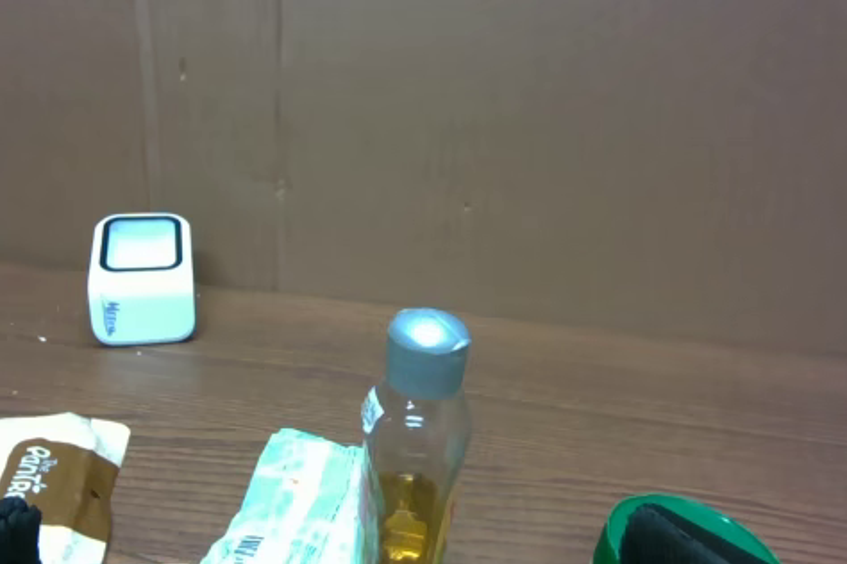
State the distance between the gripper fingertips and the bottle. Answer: That's about 134 millimetres.
